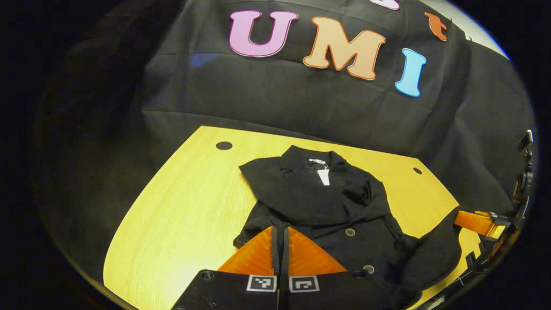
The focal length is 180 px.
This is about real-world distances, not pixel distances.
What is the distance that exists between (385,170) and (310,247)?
573mm

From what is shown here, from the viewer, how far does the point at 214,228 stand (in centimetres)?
26.7

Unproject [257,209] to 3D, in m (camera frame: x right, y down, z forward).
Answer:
(-0.035, 0.119, 0.311)

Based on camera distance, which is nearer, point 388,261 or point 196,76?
point 388,261

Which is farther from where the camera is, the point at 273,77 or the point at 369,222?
the point at 273,77

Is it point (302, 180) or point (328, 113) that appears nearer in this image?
point (302, 180)

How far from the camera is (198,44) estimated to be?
0.552 meters

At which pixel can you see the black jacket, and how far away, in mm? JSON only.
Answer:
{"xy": [315, 197], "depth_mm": 333}

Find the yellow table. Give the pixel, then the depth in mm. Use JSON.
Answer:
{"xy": [176, 214], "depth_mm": 272}

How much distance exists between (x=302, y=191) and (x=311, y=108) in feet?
1.598

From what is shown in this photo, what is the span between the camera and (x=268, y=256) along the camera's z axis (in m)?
0.090

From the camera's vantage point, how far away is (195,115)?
2.403 ft

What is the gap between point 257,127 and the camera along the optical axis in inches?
30.17

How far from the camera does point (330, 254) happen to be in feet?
0.777

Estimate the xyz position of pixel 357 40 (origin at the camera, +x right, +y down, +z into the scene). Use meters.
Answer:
(0.333, -0.547, 0.489)

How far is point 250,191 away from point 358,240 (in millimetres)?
256

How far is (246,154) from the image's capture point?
49.3 cm

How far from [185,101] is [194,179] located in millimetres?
535

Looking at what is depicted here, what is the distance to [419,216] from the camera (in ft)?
1.077
